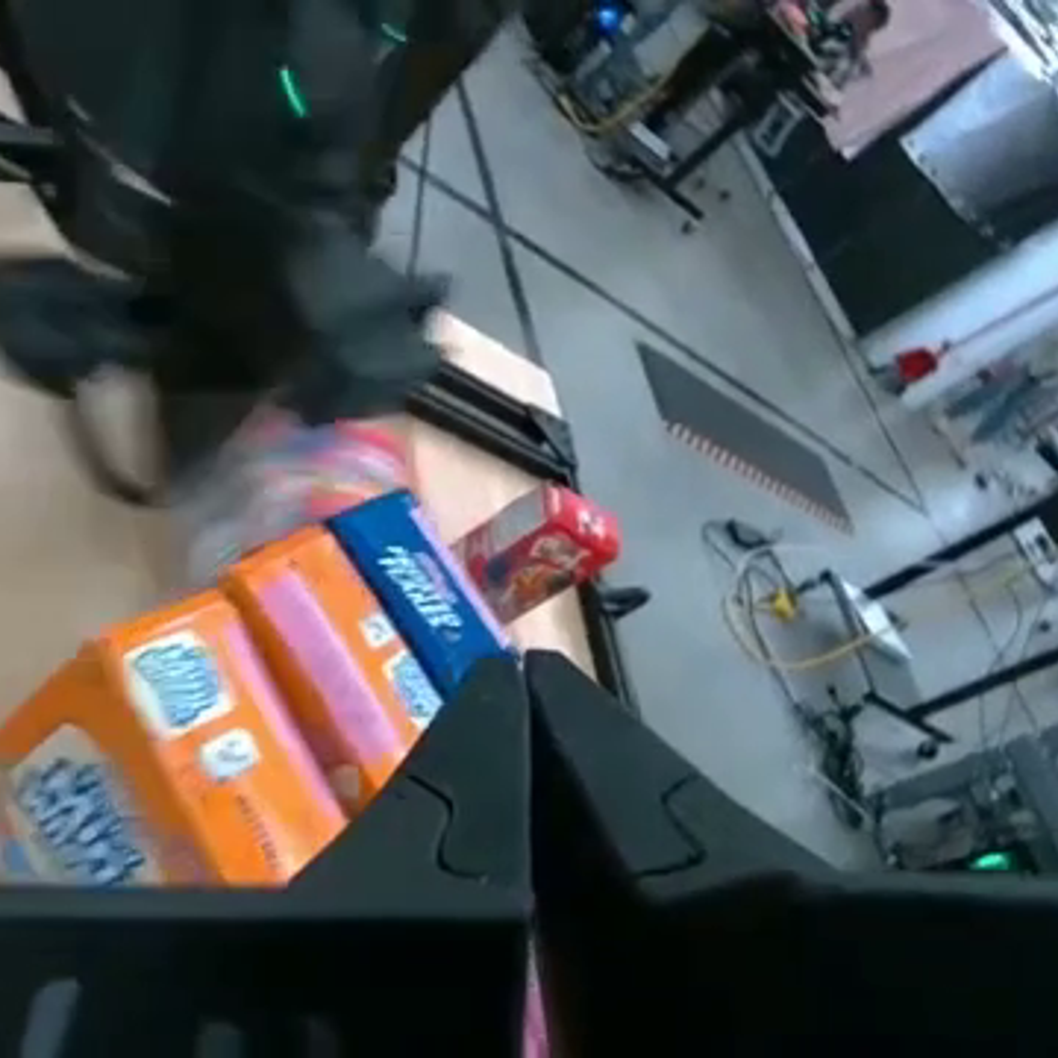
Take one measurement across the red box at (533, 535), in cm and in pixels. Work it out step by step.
Real size ~ 7.7 cm
Edge pixels: (514, 504), (567, 589)
Apparent size = sqrt((567 - 514)**2 + (589 - 504)**2) = 100 px
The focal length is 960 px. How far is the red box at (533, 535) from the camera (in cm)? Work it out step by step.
Depth = focal length * real size / apparent size = 960 * 7.7 / 100 = 73.9 cm
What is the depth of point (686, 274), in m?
4.708
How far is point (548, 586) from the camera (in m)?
0.734
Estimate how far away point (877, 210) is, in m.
4.875
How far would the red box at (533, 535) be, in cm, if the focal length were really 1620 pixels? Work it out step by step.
Depth = focal length * real size / apparent size = 1620 * 7.7 / 100 = 124.7 cm
